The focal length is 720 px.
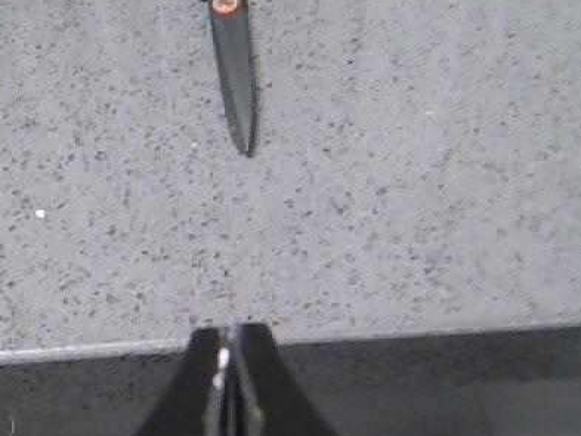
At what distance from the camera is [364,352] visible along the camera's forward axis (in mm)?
224

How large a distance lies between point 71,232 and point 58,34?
108mm

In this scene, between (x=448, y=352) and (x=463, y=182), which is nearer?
(x=448, y=352)

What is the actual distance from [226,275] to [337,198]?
0.158 ft

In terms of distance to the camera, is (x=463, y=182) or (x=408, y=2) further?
(x=408, y=2)

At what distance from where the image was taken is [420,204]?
0.249m

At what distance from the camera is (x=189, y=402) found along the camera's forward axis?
0.089 meters

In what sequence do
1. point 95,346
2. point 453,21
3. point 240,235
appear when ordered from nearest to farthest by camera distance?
point 95,346 < point 240,235 < point 453,21

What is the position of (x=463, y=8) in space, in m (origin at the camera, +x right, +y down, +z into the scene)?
(0.074, -0.090, 0.316)

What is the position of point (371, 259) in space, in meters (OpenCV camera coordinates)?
(0.026, 0.013, 0.234)

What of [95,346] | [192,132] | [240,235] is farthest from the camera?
[192,132]

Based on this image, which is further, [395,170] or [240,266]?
[395,170]

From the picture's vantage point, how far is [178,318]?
0.219 m

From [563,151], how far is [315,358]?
11.8 centimetres

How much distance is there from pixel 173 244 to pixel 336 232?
0.176ft

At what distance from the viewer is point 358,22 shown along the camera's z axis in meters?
0.309

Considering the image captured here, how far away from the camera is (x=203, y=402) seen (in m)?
0.089

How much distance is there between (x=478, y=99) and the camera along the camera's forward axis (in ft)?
0.922

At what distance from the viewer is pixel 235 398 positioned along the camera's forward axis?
0.309ft

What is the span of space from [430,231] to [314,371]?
0.059 m

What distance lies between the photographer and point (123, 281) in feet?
0.742

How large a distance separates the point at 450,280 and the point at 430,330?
1.9cm

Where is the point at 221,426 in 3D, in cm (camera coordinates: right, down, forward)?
(-0.8, 2.5, 8.7)
